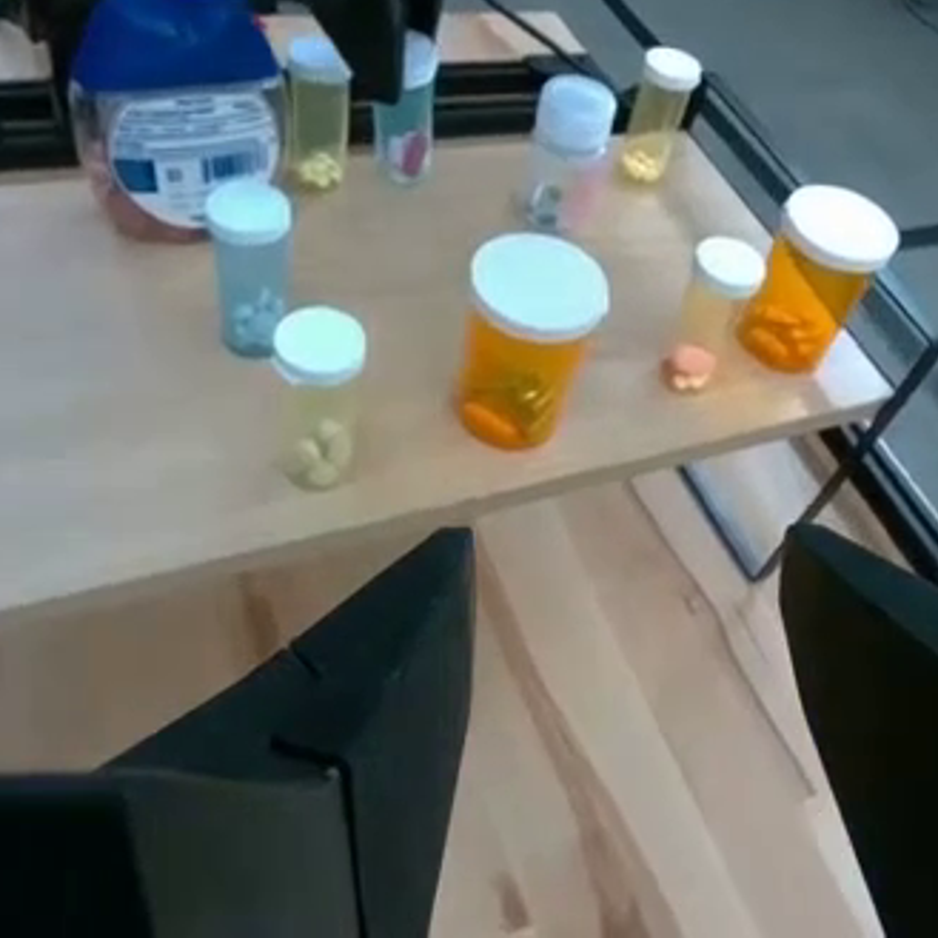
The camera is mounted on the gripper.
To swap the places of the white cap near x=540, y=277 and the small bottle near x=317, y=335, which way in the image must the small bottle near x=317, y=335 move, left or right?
right

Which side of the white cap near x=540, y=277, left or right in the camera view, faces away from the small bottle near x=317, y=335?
right

